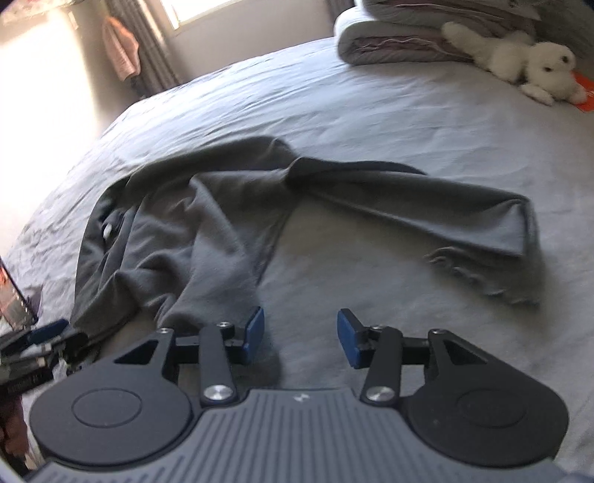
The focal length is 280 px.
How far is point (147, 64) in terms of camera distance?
1.821m

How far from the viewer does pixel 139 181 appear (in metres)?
0.374

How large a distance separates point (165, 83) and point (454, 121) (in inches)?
102.82

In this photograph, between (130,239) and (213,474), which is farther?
(130,239)

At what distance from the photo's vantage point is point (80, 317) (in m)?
0.215

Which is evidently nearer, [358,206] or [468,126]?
[358,206]

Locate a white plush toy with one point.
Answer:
(520, 55)

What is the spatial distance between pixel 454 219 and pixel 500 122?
0.781 feet

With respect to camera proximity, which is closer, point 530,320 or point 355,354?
point 355,354

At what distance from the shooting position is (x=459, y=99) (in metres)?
0.345

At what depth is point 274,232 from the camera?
0.826 feet

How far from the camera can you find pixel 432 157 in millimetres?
273

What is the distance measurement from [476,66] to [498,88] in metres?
0.161

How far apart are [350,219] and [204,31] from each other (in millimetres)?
2588

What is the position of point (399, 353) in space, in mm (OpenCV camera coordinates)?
(31, 33, 77)

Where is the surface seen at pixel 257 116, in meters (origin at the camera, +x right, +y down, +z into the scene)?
(-0.080, -0.252, 0.491)

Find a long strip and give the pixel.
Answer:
(426,200)

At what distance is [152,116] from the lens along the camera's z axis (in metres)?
0.940

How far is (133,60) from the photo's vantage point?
5.456 ft
